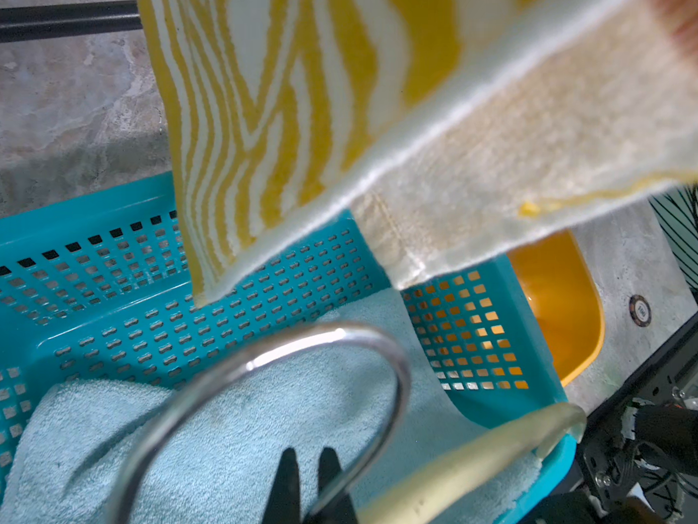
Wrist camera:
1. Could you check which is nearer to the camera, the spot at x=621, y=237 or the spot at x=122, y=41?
The spot at x=122, y=41 is nearer the lens.
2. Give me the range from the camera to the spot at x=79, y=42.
It's roughly 25.6 centimeters from the lens.
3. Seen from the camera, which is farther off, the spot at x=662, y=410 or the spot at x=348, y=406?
The spot at x=662, y=410 is further.
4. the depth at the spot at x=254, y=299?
About 27.4 centimeters.
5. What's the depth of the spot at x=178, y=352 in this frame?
Its depth is about 24.3 centimeters.
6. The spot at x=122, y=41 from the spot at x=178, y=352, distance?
approx 25.1 centimeters
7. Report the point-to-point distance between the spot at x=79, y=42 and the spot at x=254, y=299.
roughly 24.5 centimeters
